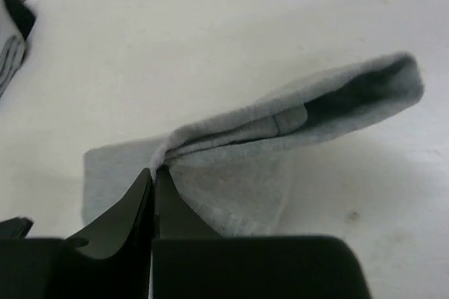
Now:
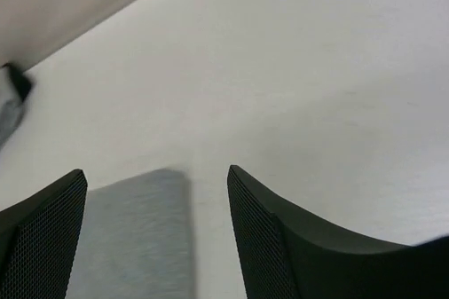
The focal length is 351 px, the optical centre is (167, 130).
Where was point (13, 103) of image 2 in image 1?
[16, 38]
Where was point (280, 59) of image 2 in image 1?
[322, 6]
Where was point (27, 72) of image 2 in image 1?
[26, 3]
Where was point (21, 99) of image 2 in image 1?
[23, 35]
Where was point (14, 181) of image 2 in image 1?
[25, 122]
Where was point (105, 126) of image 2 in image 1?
[121, 69]
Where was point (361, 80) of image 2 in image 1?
[415, 36]
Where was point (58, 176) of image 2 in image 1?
[73, 120]
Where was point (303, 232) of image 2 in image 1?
on the gripper
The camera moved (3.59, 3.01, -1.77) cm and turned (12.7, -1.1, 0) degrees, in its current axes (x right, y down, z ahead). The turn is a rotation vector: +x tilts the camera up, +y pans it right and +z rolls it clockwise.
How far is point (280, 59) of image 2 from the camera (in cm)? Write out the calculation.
In image 1: (322, 6)
Lens distortion: small
Corrected for the turn = (322, 6) rotated by (-12.7, 1.1, 0) degrees = (322, 88)
Parallax in x = 322 - 280 = 42 px
Pixels from centre = 322 - 167 = 155 px
Depth = (focal length * move right - pixels from centre * move ahead) / parallax = (351 * 3.59 - 155 * (-1.77)) / 42 = (1260.09 - (-274.35)) / 42 = 1534.44 / 42 = 36.5 cm
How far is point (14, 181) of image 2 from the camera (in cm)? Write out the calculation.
In image 1: (25, 122)
Lens distortion: small
Corrected for the turn = (25, 122) rotated by (-12.7, 1.1, 0) degrees = (30, 200)
Parallax in y = 200 - 181 = 19 px
Pixels from centre = 200 - 130 = 70 px
Depth = (focal length * move down - pixels from centre * move ahead) / parallax = (351 * 3.01 - 70 * (-1.77)) / 19 = (1056.51 - (-123.9)) / 19 = 1180.41 / 19 = 62.1 cm
